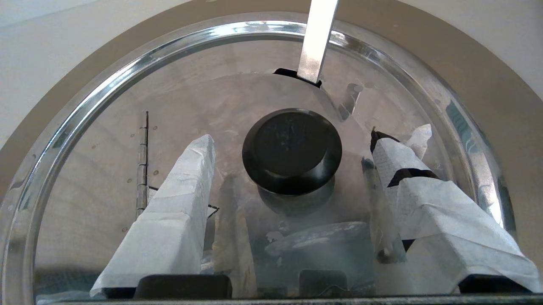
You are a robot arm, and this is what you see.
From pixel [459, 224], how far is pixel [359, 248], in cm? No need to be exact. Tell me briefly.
The distance separating pixel [459, 224] and pixel [359, 248] is roughly 6 centimeters.
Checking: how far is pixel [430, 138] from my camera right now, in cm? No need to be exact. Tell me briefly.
From the lens, pixel [430, 138] is about 14 centimeters away.
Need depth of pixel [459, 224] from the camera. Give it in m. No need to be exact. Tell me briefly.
Relative to the camera, pixel [459, 224] sits at a depth of 0.07 meters.
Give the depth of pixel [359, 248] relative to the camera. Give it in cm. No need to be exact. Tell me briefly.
From the viewpoint of this photo, pixel [359, 248] is 12 centimeters away.
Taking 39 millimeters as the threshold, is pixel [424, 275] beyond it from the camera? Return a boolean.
true
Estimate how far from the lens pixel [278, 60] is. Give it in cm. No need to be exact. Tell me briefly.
Looking through the camera, pixel [278, 60] is about 18 centimeters away.
